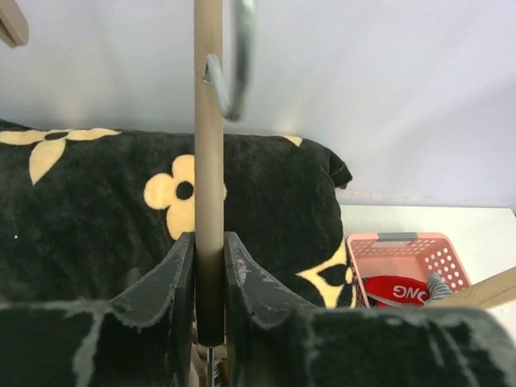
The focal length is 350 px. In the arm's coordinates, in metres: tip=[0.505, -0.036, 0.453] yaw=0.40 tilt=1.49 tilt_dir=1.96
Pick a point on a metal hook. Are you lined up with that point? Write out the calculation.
Metal hook: pixel (230, 104)
Going straight down, the gripper lands at: (209, 237)
Error right in the picture ≈ -0.001 m
Error up in the picture ≈ 0.024 m
Picture right, in the arm's axes = (cos(yaw), sin(yaw)) = (cos(0.40), sin(0.40)) = (0.921, 0.389)
Picture up, in the arm's axes = (-sin(yaw), cos(yaw)) = (-0.389, 0.921)
Move = error right × picture right + error up × picture up = -0.001 × (0.921, 0.389) + 0.024 × (-0.389, 0.921) = (-0.010, 0.022) m
New position = tip + move = (0.505, -0.036) + (-0.010, 0.022) = (0.495, -0.014) m
Distance to move = √((-0.010)² + 0.022²) = 0.024 m
Lined up (within 0.02 m)? 0.024 ≥ 0.02, so no
